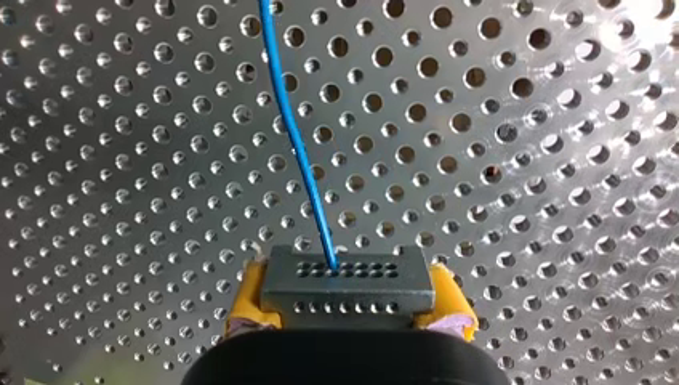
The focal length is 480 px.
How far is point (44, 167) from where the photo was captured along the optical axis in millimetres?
250

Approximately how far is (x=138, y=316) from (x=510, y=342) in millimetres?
209

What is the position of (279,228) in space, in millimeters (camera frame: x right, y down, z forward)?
(-31, 11, 244)

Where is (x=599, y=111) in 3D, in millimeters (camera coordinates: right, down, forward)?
(105, -38, 197)

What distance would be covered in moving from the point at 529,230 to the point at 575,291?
4.0 centimetres

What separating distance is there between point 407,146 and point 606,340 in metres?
0.141

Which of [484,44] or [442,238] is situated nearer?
[484,44]

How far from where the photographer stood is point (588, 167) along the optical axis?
0.208 metres

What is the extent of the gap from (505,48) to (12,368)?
1.154 feet

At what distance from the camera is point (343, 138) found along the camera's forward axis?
0.728 ft

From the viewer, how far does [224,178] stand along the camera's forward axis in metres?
0.237

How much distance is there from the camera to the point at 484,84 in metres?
0.203

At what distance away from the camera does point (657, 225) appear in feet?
0.697

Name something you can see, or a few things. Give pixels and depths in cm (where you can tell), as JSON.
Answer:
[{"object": "blue cable", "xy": [295, 135]}, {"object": "dark grey connector", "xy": [345, 273], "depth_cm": 11.2}]

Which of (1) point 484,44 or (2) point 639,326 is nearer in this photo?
(1) point 484,44

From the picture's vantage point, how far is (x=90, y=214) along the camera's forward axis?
0.850 feet

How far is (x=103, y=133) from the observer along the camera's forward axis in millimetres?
239

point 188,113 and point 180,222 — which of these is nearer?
point 188,113
